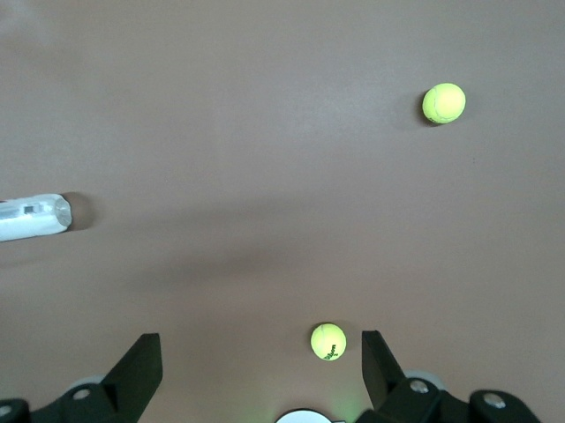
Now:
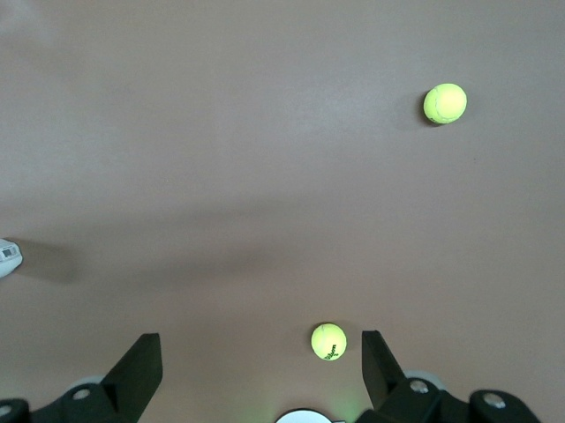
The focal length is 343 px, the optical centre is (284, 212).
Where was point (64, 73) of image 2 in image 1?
[63, 74]
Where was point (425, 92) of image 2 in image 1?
[424, 92]
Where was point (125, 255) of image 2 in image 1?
[125, 255]
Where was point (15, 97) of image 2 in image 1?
[14, 98]
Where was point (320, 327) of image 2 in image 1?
[319, 327]
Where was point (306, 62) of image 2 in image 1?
[305, 62]
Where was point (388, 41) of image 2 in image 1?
[387, 41]
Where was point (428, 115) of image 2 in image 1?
[427, 115]
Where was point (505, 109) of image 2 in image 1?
[504, 109]
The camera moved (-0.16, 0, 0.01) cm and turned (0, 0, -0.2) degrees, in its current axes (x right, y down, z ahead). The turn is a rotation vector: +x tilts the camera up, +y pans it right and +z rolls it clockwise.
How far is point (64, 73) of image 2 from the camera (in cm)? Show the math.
Match in image 1: (63, 74)
Lens distortion: small
With the camera's turn undone = (63, 74) rotated by (0, 0, 0.2) degrees = (63, 73)
Disparity in x = 63 − 64 = -1 px, too small to triangulate
Depth by eye ≈ 62.1 cm
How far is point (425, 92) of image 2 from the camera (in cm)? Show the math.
Match in image 1: (424, 92)
Lens distortion: small
With the camera's turn undone = (424, 92) rotated by (0, 0, 0.2) degrees = (424, 92)
Disparity in x = 424 − 425 = -1 px, too small to triangulate
Depth by eye ≈ 60.9 cm
